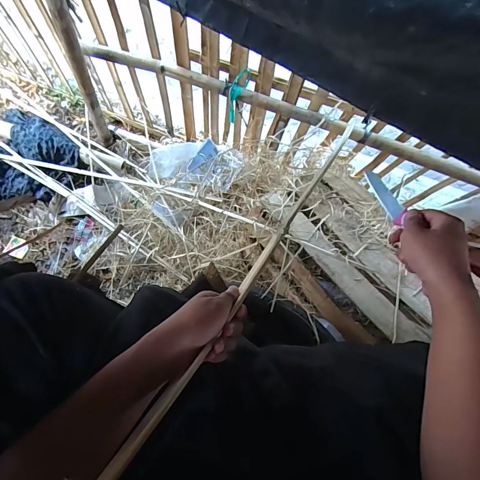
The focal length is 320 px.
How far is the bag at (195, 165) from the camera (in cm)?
120.9
